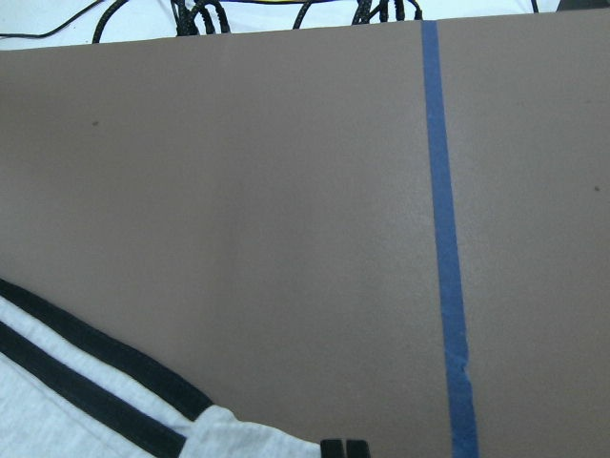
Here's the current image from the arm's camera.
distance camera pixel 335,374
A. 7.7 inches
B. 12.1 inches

A.

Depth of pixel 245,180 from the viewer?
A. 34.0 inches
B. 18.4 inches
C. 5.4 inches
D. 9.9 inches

D.

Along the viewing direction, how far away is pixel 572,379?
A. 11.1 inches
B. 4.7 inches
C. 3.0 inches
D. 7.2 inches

D.

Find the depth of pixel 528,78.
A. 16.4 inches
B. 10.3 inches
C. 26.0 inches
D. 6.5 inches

B.

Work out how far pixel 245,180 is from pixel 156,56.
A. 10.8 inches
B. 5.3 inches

B.

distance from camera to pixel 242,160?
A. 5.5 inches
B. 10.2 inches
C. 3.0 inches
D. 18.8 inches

B.

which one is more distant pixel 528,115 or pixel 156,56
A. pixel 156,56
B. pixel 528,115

A.

